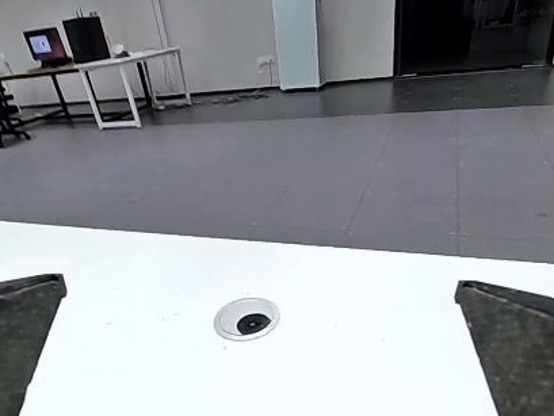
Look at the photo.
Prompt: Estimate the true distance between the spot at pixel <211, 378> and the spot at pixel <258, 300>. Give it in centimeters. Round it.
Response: Best guess: 10 centimeters.

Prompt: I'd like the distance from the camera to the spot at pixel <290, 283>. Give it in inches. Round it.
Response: It's about 15 inches away.

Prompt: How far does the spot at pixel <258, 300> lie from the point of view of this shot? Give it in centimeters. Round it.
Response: It's about 37 centimeters away.

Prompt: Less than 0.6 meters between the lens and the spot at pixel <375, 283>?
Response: yep

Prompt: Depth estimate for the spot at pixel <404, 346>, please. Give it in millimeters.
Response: Close to 297 millimeters.

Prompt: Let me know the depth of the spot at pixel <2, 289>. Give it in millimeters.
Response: Approximately 73 millimeters.

